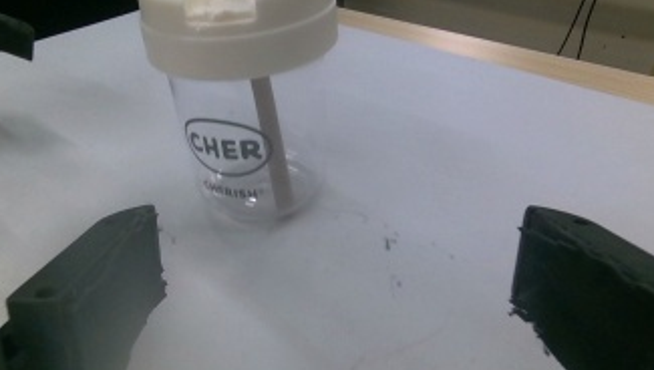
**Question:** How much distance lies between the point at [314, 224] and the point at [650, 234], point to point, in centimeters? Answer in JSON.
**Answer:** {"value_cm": 16.2}

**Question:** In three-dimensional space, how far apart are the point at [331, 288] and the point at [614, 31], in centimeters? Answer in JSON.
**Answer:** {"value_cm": 139.7}

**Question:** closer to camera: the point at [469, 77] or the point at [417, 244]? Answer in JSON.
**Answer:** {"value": "point at [417, 244]"}

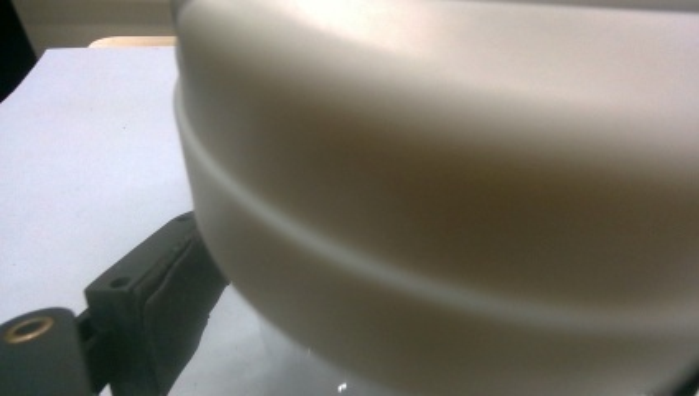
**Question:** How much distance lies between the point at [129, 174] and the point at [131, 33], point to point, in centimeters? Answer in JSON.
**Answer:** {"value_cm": 128.7}

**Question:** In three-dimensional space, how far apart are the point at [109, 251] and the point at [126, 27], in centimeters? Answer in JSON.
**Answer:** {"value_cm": 133.5}

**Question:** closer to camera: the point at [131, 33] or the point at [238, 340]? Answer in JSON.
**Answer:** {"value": "point at [238, 340]"}

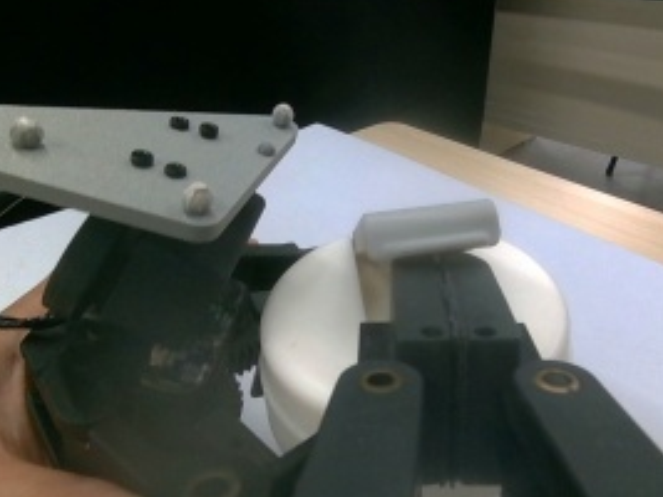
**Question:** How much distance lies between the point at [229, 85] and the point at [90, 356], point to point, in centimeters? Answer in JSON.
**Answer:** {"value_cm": 78.8}

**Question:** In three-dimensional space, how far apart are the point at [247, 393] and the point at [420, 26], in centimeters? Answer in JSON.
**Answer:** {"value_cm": 101.9}

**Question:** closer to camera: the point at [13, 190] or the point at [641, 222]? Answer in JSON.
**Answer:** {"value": "point at [13, 190]"}

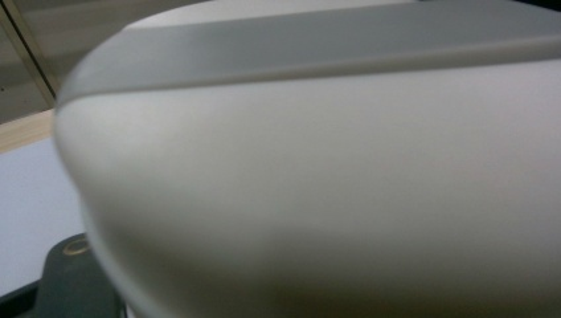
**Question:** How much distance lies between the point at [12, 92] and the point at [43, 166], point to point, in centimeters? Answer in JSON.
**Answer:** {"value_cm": 118.1}

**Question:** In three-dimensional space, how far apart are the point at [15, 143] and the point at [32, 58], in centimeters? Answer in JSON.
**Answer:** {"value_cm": 108.0}

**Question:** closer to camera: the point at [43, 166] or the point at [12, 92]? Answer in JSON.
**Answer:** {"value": "point at [43, 166]"}

